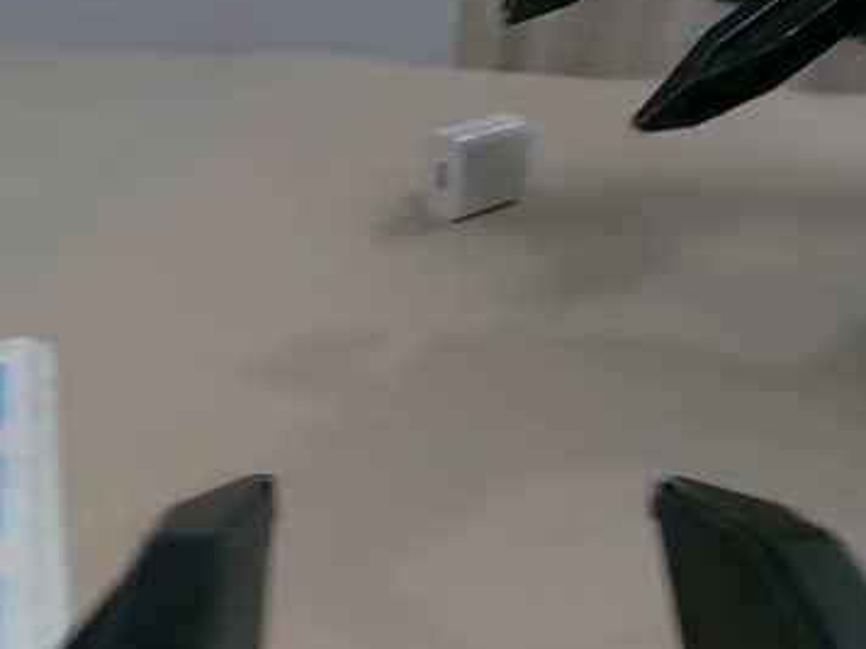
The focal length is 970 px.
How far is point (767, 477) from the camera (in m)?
0.259
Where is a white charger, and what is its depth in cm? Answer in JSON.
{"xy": [475, 173], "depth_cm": 40.7}
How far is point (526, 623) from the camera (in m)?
0.211
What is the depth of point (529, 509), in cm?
24.6
